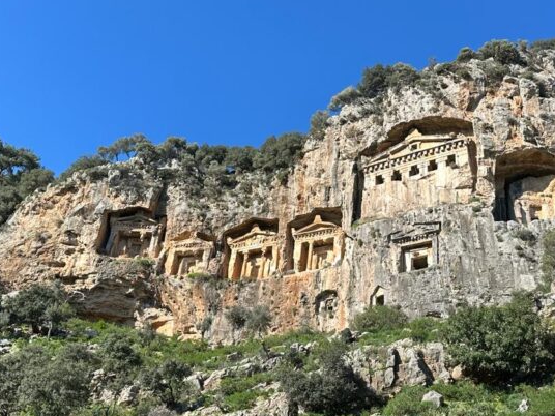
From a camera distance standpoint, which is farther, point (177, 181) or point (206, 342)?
point (177, 181)

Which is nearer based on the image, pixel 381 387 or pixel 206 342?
pixel 381 387

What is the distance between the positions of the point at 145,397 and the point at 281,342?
27.2ft

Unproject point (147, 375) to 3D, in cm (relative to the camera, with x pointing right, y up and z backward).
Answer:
(-516, -669, -2912)

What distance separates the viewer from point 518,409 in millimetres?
20802

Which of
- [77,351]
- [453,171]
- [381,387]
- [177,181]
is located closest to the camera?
[381,387]

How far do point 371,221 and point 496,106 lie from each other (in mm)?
9703

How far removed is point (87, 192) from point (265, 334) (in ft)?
57.1

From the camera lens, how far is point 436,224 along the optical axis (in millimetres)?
35951

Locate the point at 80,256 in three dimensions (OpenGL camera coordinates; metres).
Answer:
(-12.15, -2.99, -45.52)

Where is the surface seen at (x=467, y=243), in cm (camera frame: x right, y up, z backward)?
(919, -172, -3435)

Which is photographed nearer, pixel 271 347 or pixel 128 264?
pixel 271 347

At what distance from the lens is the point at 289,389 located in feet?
81.4

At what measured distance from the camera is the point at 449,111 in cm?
4064

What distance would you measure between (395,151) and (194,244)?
13.7 meters

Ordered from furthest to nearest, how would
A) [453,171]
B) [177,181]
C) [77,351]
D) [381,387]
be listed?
[177,181] → [453,171] → [77,351] → [381,387]

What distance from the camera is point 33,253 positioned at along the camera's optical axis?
1821 inches

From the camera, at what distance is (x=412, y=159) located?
40.9m

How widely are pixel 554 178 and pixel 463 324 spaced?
56.5 feet

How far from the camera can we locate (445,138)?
133 ft

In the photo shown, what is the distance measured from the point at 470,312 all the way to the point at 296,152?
23.3m

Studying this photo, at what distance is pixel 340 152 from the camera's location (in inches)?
1705

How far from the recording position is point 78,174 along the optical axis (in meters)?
49.9
